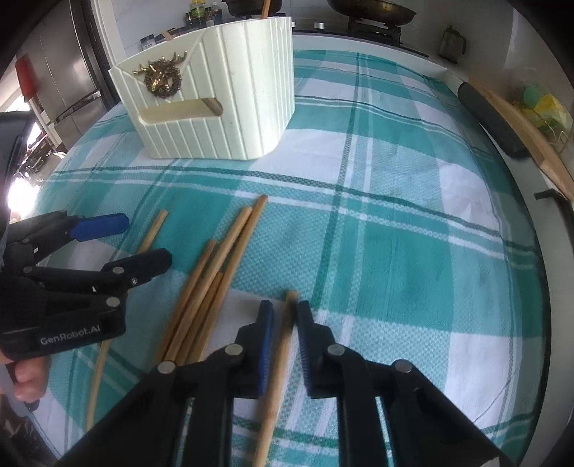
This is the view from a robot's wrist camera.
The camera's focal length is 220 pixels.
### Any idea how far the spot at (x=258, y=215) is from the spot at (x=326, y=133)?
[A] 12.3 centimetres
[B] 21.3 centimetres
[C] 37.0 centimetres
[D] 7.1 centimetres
[A]

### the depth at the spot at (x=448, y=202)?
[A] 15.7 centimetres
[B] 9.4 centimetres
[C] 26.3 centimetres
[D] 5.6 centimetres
[A]

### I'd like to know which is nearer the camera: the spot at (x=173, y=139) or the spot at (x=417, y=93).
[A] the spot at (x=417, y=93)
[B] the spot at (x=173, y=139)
[B]

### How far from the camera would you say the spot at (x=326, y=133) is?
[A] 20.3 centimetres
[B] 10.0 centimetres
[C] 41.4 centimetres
[A]

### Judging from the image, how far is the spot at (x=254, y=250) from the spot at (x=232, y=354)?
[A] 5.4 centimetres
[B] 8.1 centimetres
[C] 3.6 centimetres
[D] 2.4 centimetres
[B]

